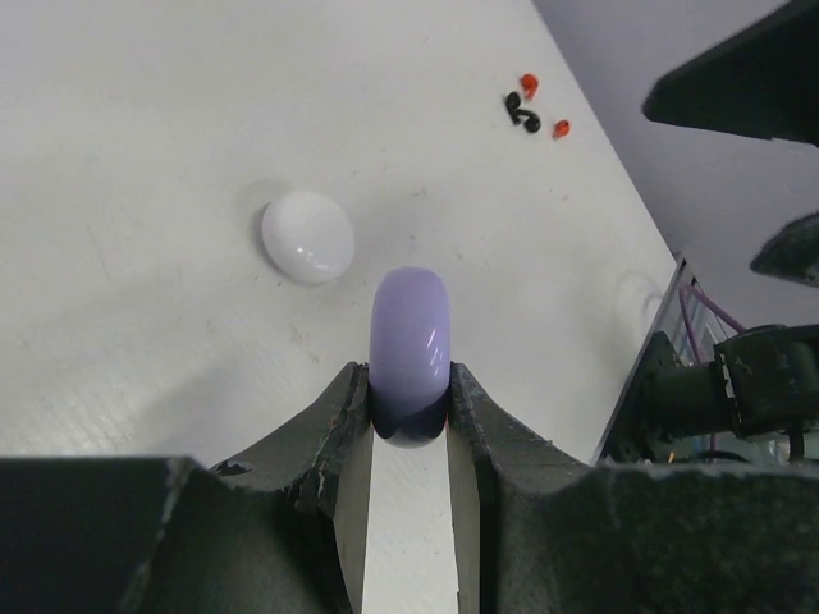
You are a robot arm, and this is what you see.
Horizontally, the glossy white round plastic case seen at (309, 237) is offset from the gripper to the left.
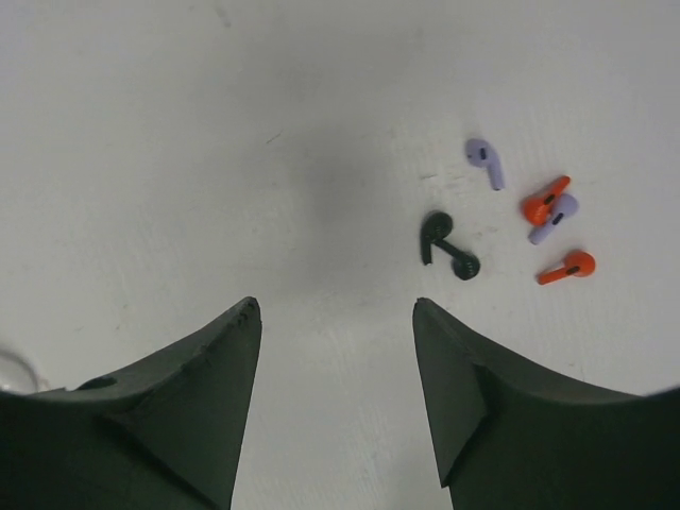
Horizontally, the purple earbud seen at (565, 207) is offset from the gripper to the right.
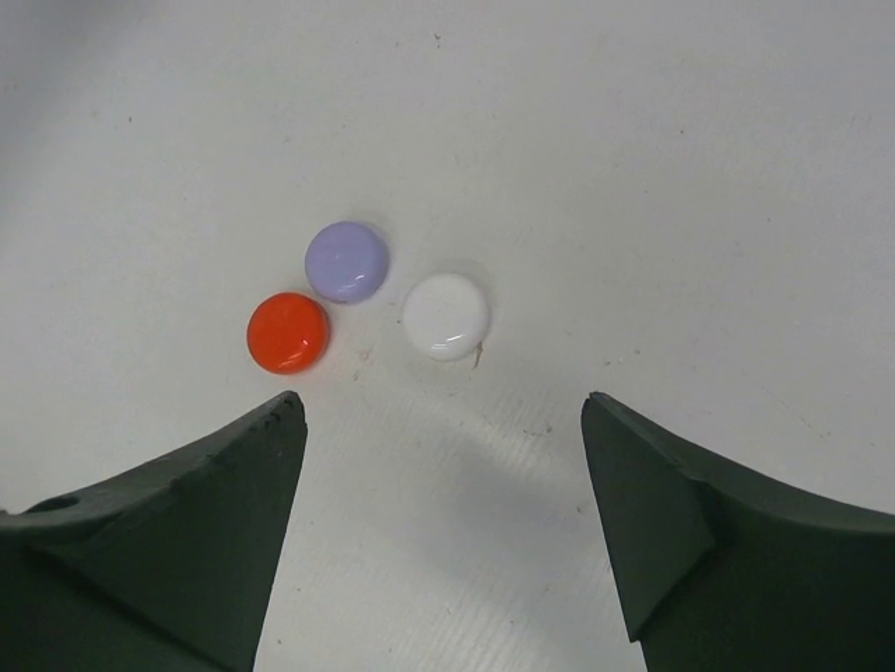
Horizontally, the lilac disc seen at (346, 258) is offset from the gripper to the left.
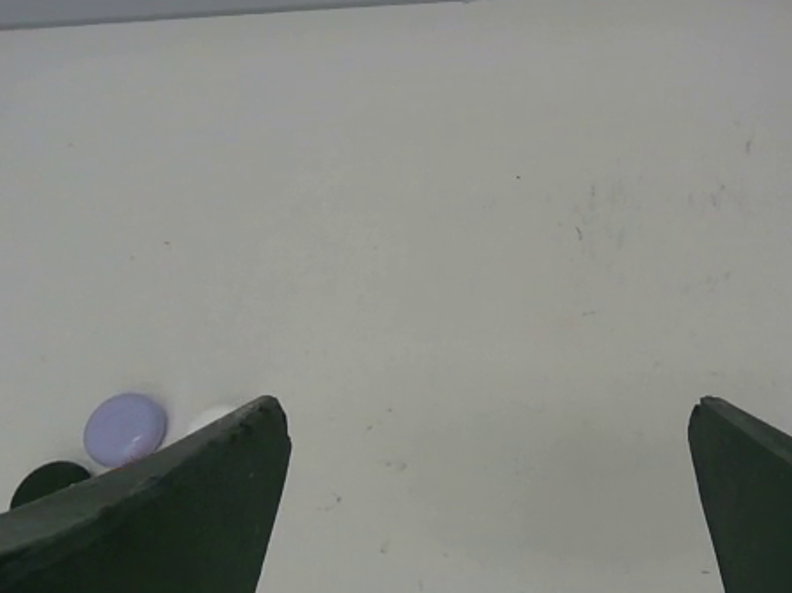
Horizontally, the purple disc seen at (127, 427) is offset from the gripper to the left.
